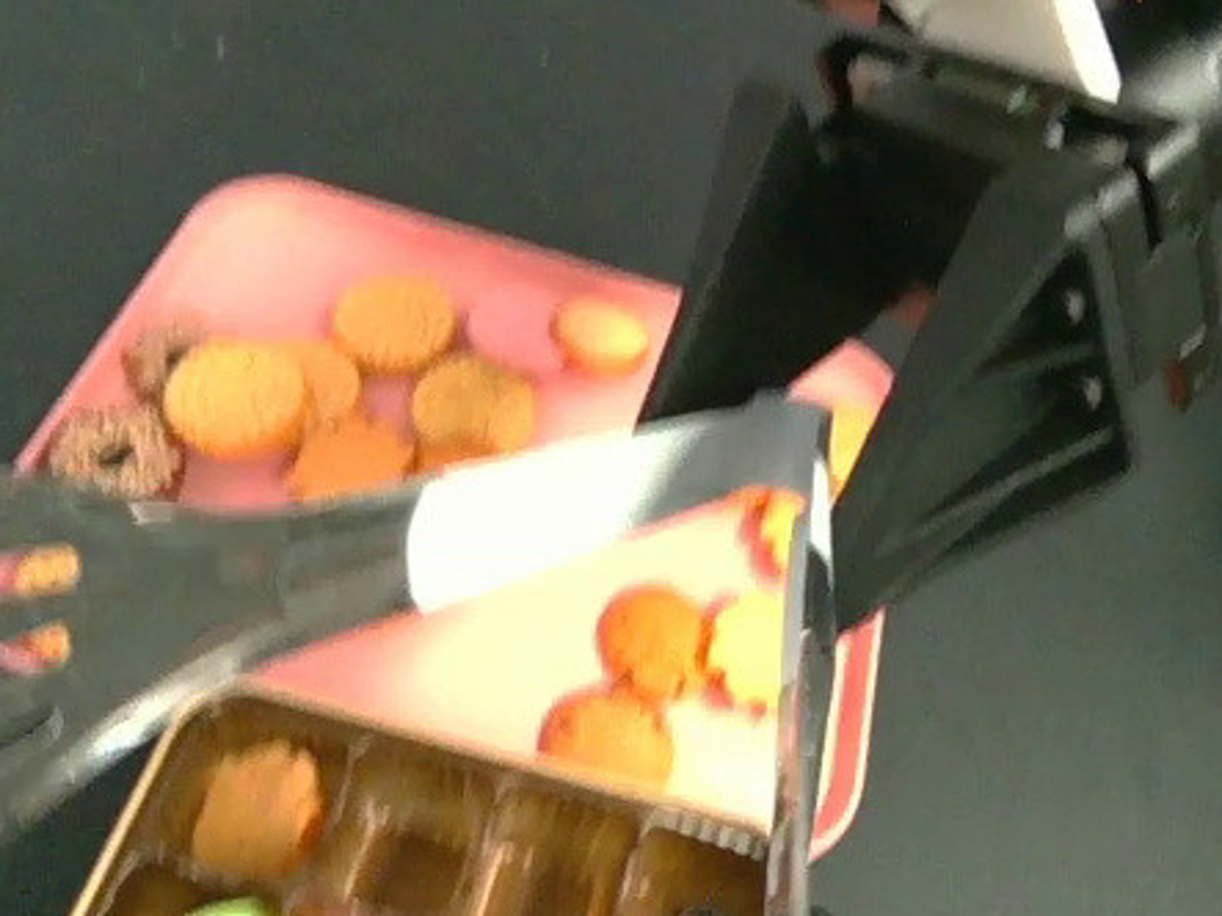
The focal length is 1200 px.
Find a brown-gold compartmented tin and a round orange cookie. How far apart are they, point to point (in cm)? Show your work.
Brown-gold compartmented tin: pixel (481, 867), depth: about 35.9 cm
Round orange cookie: pixel (235, 379), depth: about 43.0 cm
Difference across the image: about 17.7 cm
Depth difference = 43.0 - 35.9 = 7.1 cm
Distance = sqrt(difference across the image^2 + depth difference^2) = sqrt(17.7^2 + 7.1^2) = 19.1 cm
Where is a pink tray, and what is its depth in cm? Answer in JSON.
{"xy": [456, 674], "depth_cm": 40.5}
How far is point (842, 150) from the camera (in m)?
0.256
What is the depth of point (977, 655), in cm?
45.7
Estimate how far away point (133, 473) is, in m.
0.407
